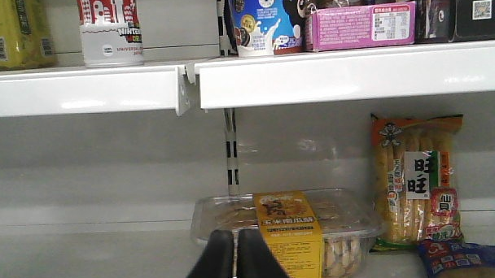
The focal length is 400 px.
The coke located at <108, 18> is the target. How far do I shift sideways and vertically to align (m)? Number only. Count left and up as positive.
Answer: (0.103, 0.060)
How far in front of the tool tip does the coke located at <108, 18> sit along the approach axis, ignoring sideways offset (m)? Number only.
Answer: 0.254
